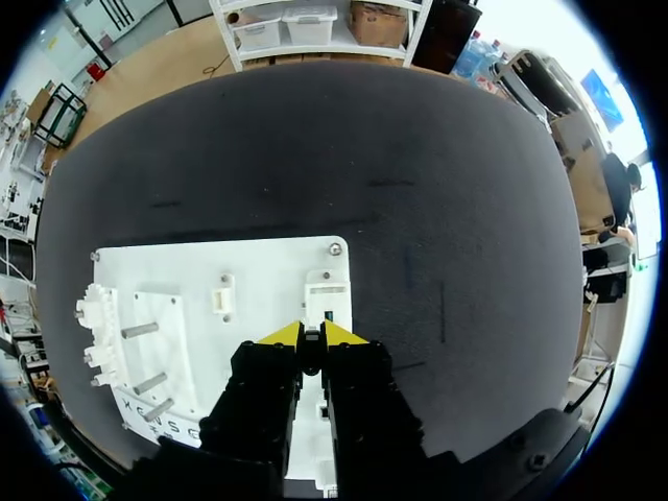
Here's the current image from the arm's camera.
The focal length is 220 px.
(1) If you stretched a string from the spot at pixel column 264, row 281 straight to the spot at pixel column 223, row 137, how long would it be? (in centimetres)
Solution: Approximately 14.9 centimetres.
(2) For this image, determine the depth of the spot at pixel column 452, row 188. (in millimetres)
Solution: Somewhere near 183 millimetres.
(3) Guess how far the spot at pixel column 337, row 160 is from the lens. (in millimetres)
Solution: Around 185 millimetres.
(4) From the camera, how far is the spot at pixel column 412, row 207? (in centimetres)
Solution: Maybe 18.0 centimetres.
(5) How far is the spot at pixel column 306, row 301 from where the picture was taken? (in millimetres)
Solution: 139 millimetres from the camera.
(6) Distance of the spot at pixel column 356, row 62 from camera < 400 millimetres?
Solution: yes
